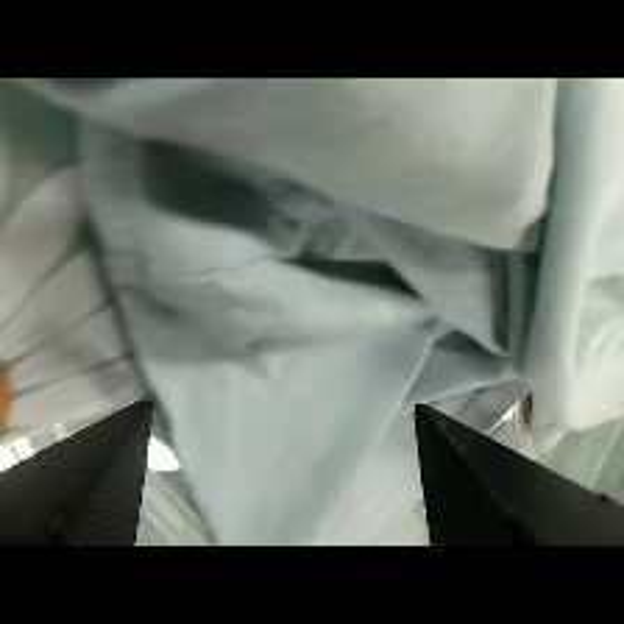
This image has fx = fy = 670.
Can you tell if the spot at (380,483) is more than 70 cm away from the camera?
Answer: no
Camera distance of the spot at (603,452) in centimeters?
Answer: 47.3
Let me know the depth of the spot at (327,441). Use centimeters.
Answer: 24.8
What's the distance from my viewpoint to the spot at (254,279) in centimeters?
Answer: 19.3
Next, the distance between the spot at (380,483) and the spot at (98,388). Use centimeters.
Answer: 15.3
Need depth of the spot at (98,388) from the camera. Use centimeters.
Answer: 17.3
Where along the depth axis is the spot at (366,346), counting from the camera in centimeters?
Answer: 24.1
